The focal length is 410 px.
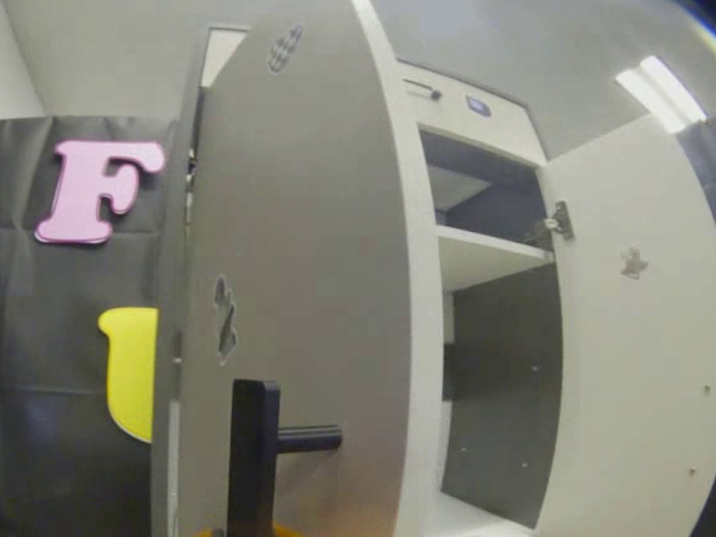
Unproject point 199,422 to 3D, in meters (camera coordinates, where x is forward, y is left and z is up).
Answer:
(0.245, 0.107, -0.122)

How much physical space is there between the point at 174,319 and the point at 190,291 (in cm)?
3.1

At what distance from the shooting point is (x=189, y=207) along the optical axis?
1.134 feet

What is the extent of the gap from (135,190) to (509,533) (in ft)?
3.498

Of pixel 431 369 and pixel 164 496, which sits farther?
pixel 164 496

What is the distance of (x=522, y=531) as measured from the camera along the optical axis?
0.464 metres

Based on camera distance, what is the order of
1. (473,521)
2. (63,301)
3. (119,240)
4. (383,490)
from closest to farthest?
(383,490) < (473,521) < (63,301) < (119,240)

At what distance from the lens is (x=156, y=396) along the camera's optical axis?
11.20 inches

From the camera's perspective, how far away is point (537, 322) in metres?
0.585

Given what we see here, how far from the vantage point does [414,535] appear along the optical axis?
0.335ft

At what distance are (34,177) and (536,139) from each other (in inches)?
41.99

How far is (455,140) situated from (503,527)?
2.132ft

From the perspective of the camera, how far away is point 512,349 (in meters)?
0.629

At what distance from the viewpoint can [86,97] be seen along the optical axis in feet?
6.447

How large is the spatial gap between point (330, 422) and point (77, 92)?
2.783 m

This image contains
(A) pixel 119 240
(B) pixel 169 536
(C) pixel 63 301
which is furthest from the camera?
(A) pixel 119 240

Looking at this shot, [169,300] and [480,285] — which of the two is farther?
[480,285]

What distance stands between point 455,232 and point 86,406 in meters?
0.769

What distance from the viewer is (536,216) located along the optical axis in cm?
60.2

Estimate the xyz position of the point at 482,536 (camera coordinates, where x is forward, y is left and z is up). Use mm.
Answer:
(463, -226, -424)

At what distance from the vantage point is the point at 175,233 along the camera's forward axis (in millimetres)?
329

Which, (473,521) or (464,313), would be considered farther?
(464,313)

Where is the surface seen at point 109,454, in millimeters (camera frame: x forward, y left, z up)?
(622, 492, -430)
